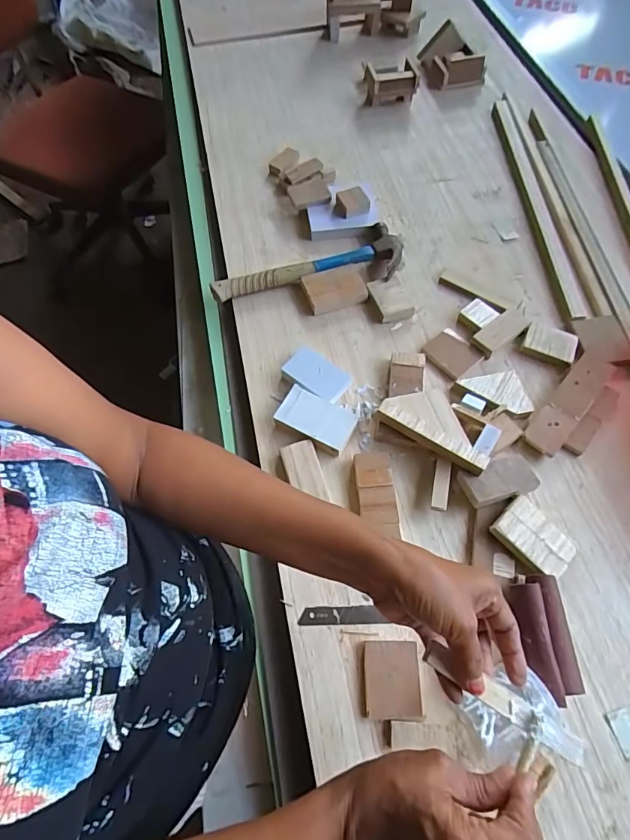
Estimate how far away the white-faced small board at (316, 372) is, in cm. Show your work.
Edges: (288, 359), (344, 394)
Real size across the line of sight ~ 8.5 cm
Size in the image = sqrt((344 - 288)**2 + (394 - 359)**2) = 66 px
Focal length ~ 450 px
Depth = focal length * real size / size in the image = 450 * 8.5 / 66 = 58.0 cm
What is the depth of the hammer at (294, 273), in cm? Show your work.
Edges: (220, 302), (400, 238)
Real size across the line of sight ~ 28.3 cm
Size in the image = sqrt((400 - 220)**2 + (302 - 238)**2) = 191 px
Depth = focal length * real size / size in the image = 450 * 28.3 / 191 = 66.7 cm
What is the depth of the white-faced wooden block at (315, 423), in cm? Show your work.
Edges: (283, 400), (351, 437)
Real size across the line of sight ~ 9.4 cm
Size in the image = sqrt((351 - 283)**2 + (437 - 400)**2) = 77 px
Depth = focal length * real size / size in the image = 450 * 9.4 / 77 = 54.9 cm
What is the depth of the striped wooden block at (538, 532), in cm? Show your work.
Edges: (504, 510), (566, 569)
Real size across the line of sight ~ 9.2 cm
Size in the image = sqrt((566 - 504)**2 + (569 - 510)**2) = 86 px
Depth = focal length * real size / size in the image = 450 * 9.2 / 86 = 48.1 cm
